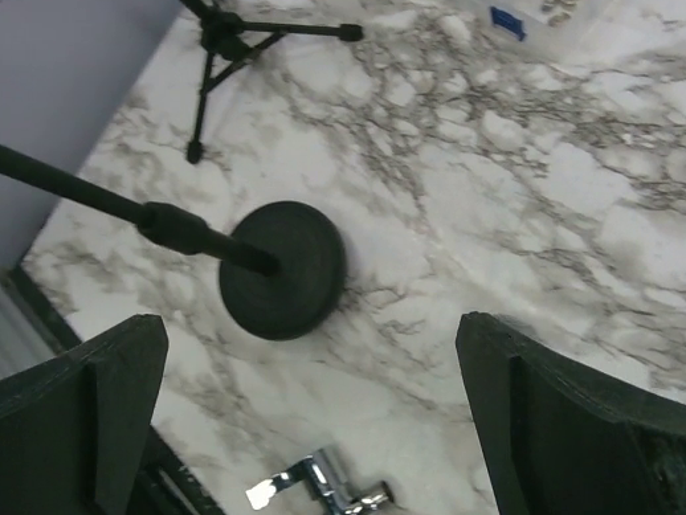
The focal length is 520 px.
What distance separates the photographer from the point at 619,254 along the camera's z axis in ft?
1.11

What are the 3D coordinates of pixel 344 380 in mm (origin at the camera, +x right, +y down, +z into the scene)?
(1, 93, 393)

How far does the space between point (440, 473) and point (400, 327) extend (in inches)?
4.05

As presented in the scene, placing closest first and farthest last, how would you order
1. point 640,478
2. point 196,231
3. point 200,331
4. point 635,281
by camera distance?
point 640,478, point 196,231, point 635,281, point 200,331

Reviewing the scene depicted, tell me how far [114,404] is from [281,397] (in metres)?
0.31

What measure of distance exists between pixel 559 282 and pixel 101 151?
1.585ft

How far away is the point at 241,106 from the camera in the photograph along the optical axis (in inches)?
19.54

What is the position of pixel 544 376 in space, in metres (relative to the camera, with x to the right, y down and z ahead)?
(0.037, 0.022, 0.095)

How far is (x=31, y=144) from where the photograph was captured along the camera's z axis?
560 millimetres

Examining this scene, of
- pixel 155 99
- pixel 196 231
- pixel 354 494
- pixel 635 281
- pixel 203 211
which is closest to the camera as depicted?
pixel 196 231

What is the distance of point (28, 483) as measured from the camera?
8.1cm

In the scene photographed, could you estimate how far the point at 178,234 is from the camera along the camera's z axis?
0.939 ft

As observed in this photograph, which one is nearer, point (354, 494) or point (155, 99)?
point (354, 494)

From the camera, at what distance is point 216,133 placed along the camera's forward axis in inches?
19.74

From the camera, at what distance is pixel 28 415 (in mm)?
81

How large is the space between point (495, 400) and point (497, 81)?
33.6 centimetres

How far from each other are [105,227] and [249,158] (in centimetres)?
18.1

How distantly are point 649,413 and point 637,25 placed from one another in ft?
1.25

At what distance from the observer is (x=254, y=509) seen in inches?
15.69

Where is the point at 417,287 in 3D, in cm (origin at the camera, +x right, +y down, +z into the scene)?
(5.5, 2.3, 38.7)

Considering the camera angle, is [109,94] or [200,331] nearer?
[200,331]

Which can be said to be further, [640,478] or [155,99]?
[155,99]

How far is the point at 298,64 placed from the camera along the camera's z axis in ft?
1.57
